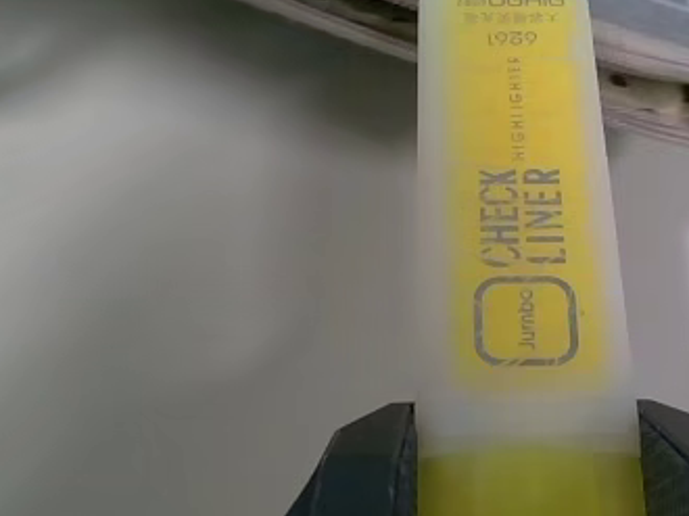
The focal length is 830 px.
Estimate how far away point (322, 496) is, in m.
0.07
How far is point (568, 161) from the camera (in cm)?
10.4
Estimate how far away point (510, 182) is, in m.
0.10
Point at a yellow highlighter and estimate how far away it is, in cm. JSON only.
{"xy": [523, 253], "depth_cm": 9.7}
